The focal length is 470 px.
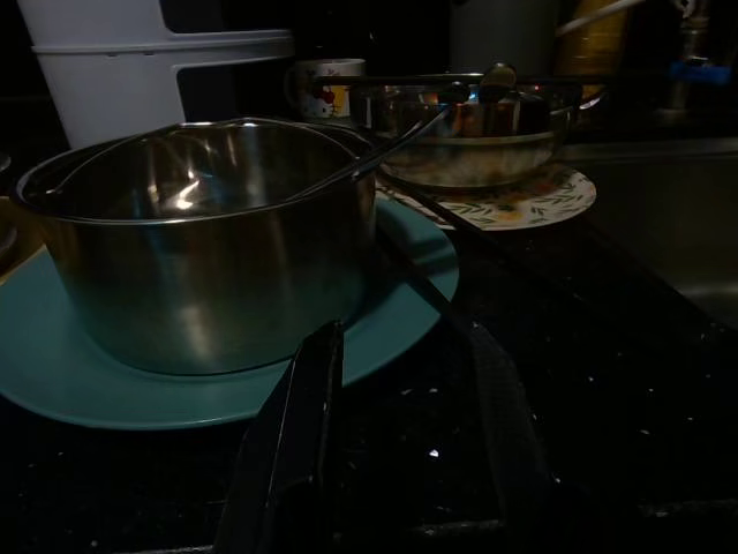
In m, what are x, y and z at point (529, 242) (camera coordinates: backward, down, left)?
(-0.287, -0.015, -0.097)

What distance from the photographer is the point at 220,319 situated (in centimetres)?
16.9

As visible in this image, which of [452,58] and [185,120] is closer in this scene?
[185,120]

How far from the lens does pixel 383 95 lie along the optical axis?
34.8 centimetres

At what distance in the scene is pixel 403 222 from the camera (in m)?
0.271

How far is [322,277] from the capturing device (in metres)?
0.183

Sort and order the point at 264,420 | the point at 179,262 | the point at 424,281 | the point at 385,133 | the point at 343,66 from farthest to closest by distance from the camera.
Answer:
the point at 343,66 > the point at 385,133 > the point at 424,281 > the point at 179,262 > the point at 264,420

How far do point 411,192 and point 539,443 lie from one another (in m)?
0.278

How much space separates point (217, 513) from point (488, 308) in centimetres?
14.1

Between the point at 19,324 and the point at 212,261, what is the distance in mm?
95

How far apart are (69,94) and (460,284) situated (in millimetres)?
376

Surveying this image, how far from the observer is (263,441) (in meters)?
0.073

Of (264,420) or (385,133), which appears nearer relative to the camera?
(264,420)

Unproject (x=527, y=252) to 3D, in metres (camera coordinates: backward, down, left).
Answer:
(-0.275, -0.009, -0.092)

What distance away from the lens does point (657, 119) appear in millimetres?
583

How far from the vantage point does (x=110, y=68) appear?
14.88 inches

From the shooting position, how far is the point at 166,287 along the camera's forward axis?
0.161 meters

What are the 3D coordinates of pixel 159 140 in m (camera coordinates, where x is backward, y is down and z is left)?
(-0.254, -0.068, 0.113)

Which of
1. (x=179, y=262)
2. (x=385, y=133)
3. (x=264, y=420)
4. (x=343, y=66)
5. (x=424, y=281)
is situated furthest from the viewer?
(x=343, y=66)

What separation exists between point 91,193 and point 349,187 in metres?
0.126

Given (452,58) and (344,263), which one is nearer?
(344,263)

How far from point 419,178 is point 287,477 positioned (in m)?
0.298

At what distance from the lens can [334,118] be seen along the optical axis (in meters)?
0.542
